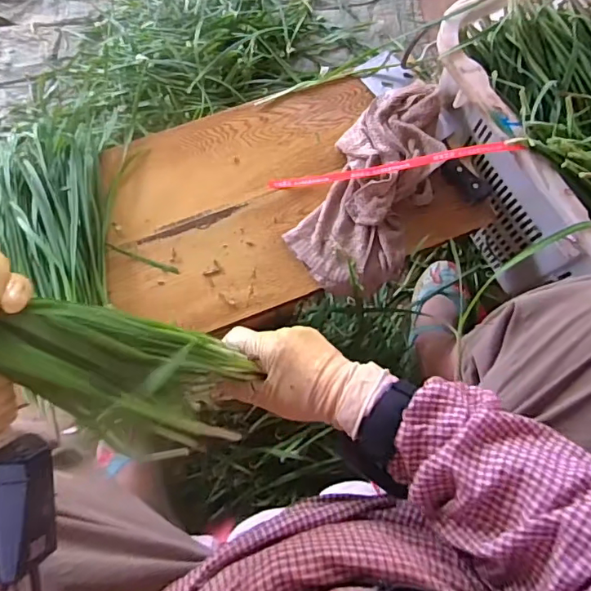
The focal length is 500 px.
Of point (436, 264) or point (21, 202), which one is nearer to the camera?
point (21, 202)

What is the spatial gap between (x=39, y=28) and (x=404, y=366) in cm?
102.4

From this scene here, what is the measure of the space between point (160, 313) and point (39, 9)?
84.1cm

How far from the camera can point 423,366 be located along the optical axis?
2.550 feet

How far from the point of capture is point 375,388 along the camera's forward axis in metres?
0.44

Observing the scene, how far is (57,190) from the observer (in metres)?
0.66

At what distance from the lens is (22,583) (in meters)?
0.33

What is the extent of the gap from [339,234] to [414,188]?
4.80 inches

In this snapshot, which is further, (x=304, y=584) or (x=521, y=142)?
(x=521, y=142)

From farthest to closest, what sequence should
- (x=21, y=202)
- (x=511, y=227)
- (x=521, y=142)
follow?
(x=511, y=227), (x=21, y=202), (x=521, y=142)

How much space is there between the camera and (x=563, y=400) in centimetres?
45.9

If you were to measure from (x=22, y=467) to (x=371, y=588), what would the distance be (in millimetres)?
234

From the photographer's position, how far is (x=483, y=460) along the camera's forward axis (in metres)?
0.39

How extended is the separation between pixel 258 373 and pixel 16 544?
20.7cm

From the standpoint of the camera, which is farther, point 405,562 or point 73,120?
point 73,120

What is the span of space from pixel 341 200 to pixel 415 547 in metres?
0.41

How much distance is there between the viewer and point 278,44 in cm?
96.4

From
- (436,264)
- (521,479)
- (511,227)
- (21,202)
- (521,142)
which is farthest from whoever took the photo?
(436,264)

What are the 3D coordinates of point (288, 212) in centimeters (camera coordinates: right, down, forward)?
(-0.9, -12.1, 67.9)

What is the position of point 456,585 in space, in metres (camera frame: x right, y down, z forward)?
(0.115, 0.197, 0.399)

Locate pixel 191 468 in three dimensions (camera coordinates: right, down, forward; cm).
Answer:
(-15.8, 25.1, 83.1)

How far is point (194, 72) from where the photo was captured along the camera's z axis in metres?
0.92

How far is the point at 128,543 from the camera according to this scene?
490 millimetres
